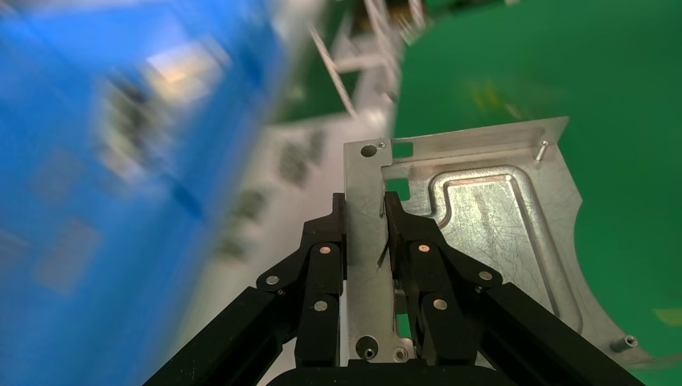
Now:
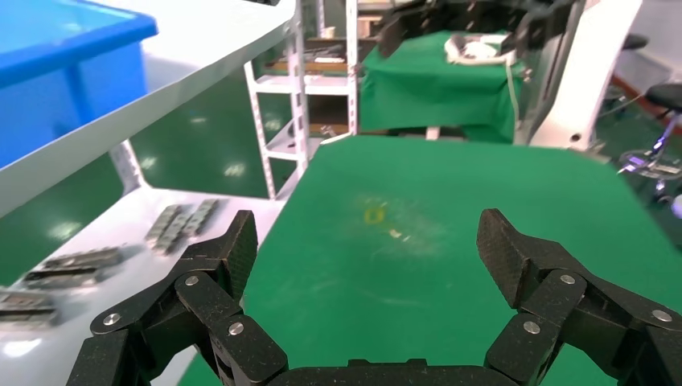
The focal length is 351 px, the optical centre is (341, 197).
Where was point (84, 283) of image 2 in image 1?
[248, 227]
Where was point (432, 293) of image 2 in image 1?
[575, 160]
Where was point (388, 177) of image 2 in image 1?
[490, 54]
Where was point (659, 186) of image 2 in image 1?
out of view
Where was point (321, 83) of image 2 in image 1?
out of view
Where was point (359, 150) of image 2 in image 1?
[447, 35]
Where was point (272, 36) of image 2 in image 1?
out of view
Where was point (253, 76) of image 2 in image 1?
out of view
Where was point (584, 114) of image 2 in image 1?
out of view
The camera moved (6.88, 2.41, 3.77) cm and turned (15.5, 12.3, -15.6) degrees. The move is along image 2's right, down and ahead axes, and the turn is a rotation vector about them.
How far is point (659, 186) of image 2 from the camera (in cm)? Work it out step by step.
In image 1: out of view, so can't triangulate
Estimated depth ≈ 198.6 cm
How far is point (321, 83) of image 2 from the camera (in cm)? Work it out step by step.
In image 1: out of view, so can't triangulate
Estimated depth ≈ 145.8 cm
